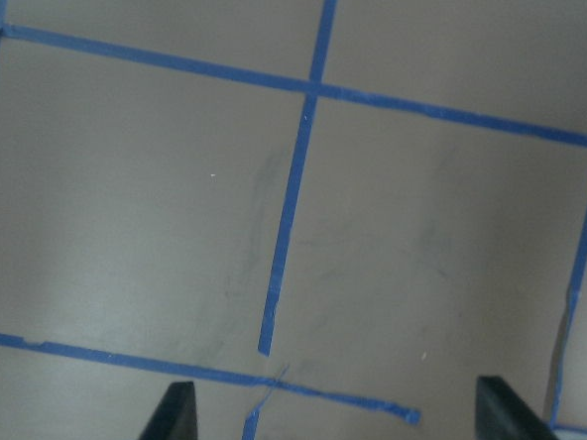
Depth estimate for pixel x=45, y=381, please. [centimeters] about 36.7 cm
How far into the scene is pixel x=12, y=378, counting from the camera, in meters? about 0.366 m
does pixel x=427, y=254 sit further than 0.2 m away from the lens yes
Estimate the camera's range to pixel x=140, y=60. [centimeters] about 34.8 cm
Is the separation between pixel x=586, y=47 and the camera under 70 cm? yes
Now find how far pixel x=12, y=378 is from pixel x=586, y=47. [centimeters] about 52.0 cm
